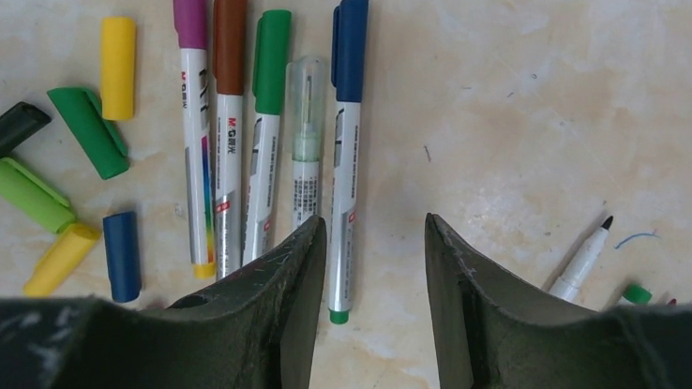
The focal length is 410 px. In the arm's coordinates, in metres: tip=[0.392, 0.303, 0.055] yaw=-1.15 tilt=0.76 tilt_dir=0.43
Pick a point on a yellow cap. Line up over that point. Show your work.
Yellow cap: pixel (116, 86)
Spot straight below the gripper: (377, 204)
Error right in the image ≈ -0.108 m
Error up in the image ≈ 0.050 m
Image right, in the arm's axes = (cos(yaw), sin(yaw)) = (cos(-1.15), sin(-1.15)) = (0.408, -0.913)
Image up, in the arm's axes = (-sin(yaw), cos(yaw)) = (0.913, 0.408)
Move = error right × image right + error up × image up = -0.108 × (0.408, -0.913) + 0.050 × (0.913, 0.408) = (0.002, 0.119) m
Goal = tip + move = (0.392, 0.303) + (0.002, 0.119) = (0.394, 0.422) m
Distance to move = √(0.002² + 0.119²) = 0.119 m
Lined up before the move (within 0.02 m)? 0.119 ≥ 0.02, so no
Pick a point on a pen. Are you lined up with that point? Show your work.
Pen: pixel (349, 46)
Spot straight below the gripper: (377, 204)
Error right in the image ≈ -0.011 m
Error up in the image ≈ 0.066 m
Image right, in the arm's axes = (cos(yaw), sin(yaw)) = (cos(-1.15), sin(-1.15)) = (0.408, -0.913)
Image up, in the arm's axes = (-sin(yaw), cos(yaw)) = (0.913, 0.408)
Move = error right × image right + error up × image up = -0.011 × (0.408, -0.913) + 0.066 × (0.913, 0.408) = (0.056, 0.037) m
Goal = tip + move = (0.392, 0.303) + (0.056, 0.037) = (0.448, 0.340) m
Distance to move = √(0.056² + 0.037²) = 0.067 m
Lined up (within 0.02 m)? 0.067 ≥ 0.02, so no
